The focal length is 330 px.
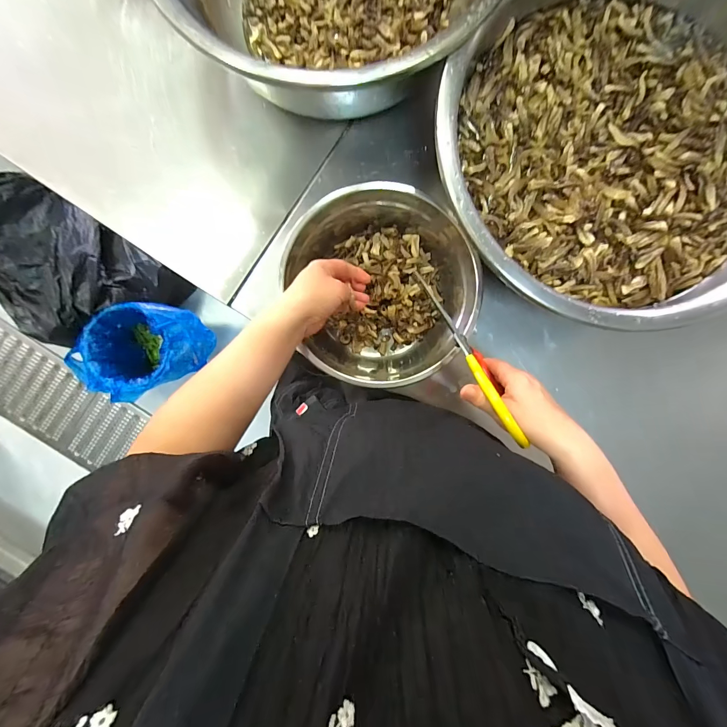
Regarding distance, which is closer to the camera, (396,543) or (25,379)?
(396,543)

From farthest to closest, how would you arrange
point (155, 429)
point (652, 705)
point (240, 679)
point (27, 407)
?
point (27, 407) → point (155, 429) → point (652, 705) → point (240, 679)

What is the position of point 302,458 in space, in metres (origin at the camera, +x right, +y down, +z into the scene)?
(-0.040, 0.062, 0.218)

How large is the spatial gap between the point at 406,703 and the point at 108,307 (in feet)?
3.818

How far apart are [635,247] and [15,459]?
1969mm

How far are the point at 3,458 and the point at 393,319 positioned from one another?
5.491 feet

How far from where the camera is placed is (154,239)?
469 millimetres

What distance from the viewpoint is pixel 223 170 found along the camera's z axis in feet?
1.634

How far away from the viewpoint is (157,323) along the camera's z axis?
0.975 m

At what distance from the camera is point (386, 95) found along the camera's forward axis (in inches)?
18.28

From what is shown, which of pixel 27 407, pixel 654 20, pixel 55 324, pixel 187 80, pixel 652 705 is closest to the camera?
pixel 652 705

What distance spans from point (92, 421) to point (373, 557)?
1.494m

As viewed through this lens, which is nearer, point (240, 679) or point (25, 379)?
point (240, 679)

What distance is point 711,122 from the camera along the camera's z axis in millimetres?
404

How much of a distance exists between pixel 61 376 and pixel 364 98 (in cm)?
144.4

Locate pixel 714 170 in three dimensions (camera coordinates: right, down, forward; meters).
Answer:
(0.427, -0.234, 0.404)

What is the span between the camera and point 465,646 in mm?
143

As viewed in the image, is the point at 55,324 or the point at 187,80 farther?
the point at 55,324

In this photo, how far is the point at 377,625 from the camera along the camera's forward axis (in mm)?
141

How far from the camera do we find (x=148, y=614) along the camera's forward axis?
14.0 centimetres

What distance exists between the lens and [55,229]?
95.5 cm

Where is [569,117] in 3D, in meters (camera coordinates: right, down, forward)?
(0.249, -0.297, 0.402)

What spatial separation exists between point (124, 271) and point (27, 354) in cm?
60.2
